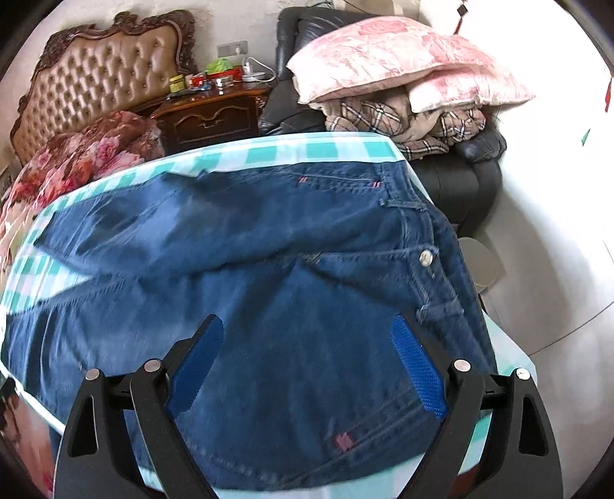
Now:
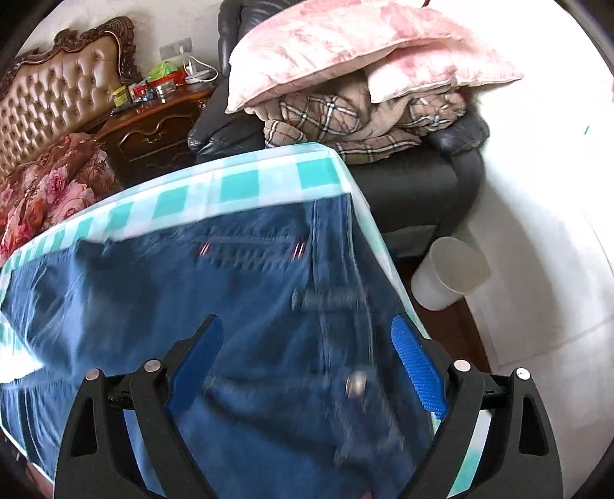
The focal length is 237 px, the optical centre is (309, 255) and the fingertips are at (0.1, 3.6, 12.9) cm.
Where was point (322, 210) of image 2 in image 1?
[388, 167]
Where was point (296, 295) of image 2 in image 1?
[383, 200]
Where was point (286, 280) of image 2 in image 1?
[371, 197]
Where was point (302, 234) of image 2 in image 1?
[376, 178]
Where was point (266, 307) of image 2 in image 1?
[360, 207]
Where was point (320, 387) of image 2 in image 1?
[402, 253]
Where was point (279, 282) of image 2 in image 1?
[366, 198]
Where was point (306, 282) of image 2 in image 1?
[386, 197]
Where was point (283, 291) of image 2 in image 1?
[370, 202]
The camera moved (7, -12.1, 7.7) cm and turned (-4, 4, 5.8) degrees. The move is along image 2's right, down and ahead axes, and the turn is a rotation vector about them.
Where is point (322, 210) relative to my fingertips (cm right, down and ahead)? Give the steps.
Same point in image 1: (388, 167)
Lens distortion: too large to triangulate
Estimated depth ≈ 25.8 cm
Right of the camera = (x − centre x) × depth ÷ focal length = (322 − 309) × 25.8 ÷ 237 = 1.4 cm
Down from the camera = (y − centre y) × depth ÷ focal length = (210 − 255) × 25.8 ÷ 237 = -4.9 cm
From the fingertips = (right, down, depth) − fingertips = (1.4, -4.9, 25.8) − (0.1, 3.6, 12.9) = (1.3, -8.5, 12.9) cm
Would closing now pinch that exact spot? no
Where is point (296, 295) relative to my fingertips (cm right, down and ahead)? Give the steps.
Same point in image 1: (383, 200)
Lens distortion: small
With the camera's turn undone = (383, 200) rotated by (4, -4, -5.8) degrees = (360, 177)
Parallax in y = 177 − 295 = -118 px
Pixels from centre = 177 − 255 = -78 px
Depth = (focal length × move down − pixels from centre × move ahead) ÷ parallax = (237 × (-12.1) − (-78) × 7.7) ÷ (-118) = (-2867.7 − (-600.6)) ÷ (-118) = -2267.1 ÷ (-118) = 19.2 cm
Right of the camera = (x − centre x) × depth ÷ focal length = (296 − 309) × 19.2 ÷ 237 = -1.1 cm
Down from the camera = (y − centre y) × depth ÷ focal length = (295 − 255) × 19.2 ÷ 237 = 3.2 cm
From the fingertips = (right, down, depth) − fingertips = (-1.1, 3.2, 19.2) − (0.1, 3.6, 12.9) = (-1.2, -0.4, 6.3) cm
Would closing now pinch that exact spot? no
